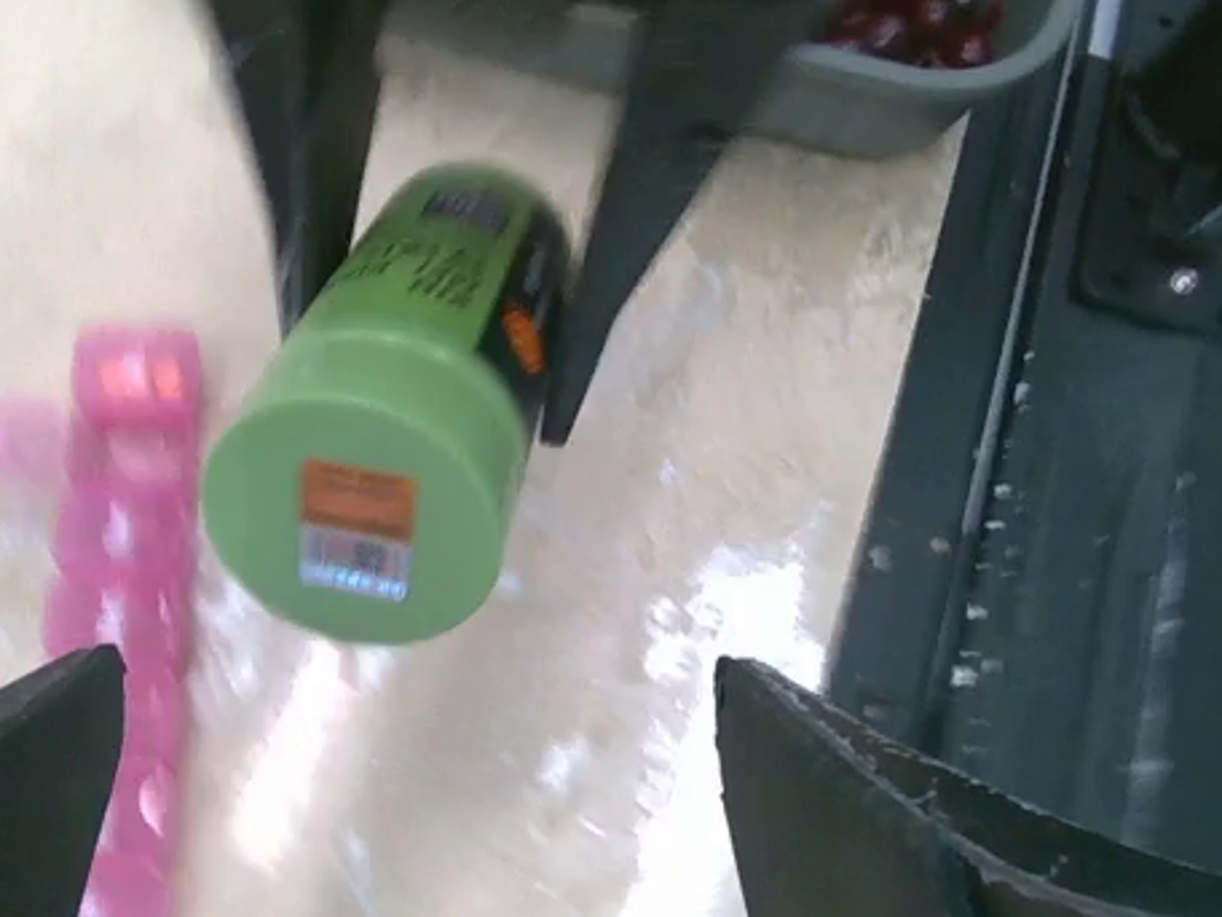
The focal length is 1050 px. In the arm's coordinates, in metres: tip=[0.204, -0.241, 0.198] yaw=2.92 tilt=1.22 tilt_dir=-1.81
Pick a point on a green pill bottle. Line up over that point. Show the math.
Green pill bottle: pixel (363, 481)
Spot straight below the gripper: (419, 814)
Offset right in the image ≈ -0.008 m
Offset up in the image ≈ 0.031 m
Image right, in the arm's axes = (cos(yaw), sin(yaw)) = (cos(2.92), sin(2.92)) = (-0.976, 0.220)
Image up, in the arm's axes = (-sin(yaw), cos(yaw)) = (-0.220, -0.976)
Move = offset right × image right + offset up × image up = -0.008 × (-0.976, 0.220) + 0.031 × (-0.220, -0.976) = (0.001, -0.032) m
Goal = tip + move = (0.204, -0.241) + (0.001, -0.032) = (0.205, -0.273) m
Length of the move = √(0.001² + (-0.032)²) = 0.032 m
Lined up before moving (within 0.02 m)? 0.032 ≥ 0.02, so no
